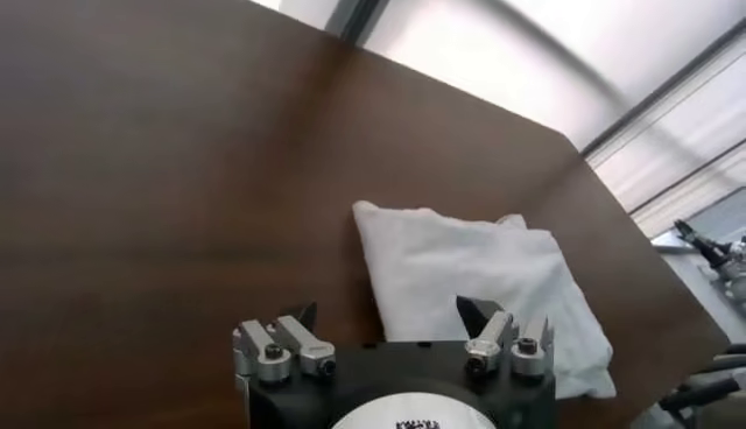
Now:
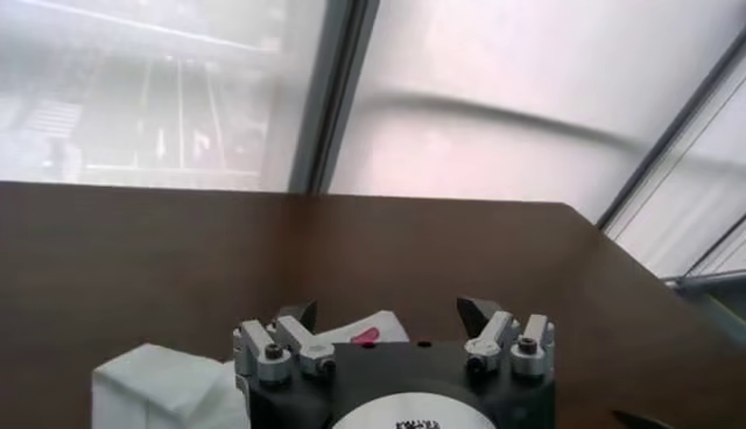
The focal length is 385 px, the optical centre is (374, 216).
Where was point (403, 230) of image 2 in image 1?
[449, 109]
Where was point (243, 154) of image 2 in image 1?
out of view
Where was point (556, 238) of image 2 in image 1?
[563, 157]
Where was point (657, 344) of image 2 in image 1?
[632, 259]
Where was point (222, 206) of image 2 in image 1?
[284, 28]
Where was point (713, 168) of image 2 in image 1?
[669, 138]
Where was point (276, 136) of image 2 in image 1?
out of view
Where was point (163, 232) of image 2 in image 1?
[231, 34]
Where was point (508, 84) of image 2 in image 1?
out of view
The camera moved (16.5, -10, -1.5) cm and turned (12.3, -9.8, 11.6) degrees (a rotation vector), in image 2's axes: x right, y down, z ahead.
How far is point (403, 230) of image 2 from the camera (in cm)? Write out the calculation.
Match in image 1: (449, 109)
Lens distortion: small
Corrected for the turn = (449, 109) rotated by (-12.3, 9.8, -11.6) degrees = (500, 172)
Shift in x = 500 − 403 = 97 px
Pixels from centre = 500 − 374 = 126 px
Depth = (focal length × move right − pixels from centre × move ahead) / shift = (385 × 16.5 − 126 × (-1.5)) / 97 = (6352.5 − (-189)) / 97 = 6541.5 / 97 = 67.4 cm
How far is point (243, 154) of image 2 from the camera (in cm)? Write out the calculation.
Match in image 1: out of view, so can't triangulate
Depth by eye ≈ 79.1 cm
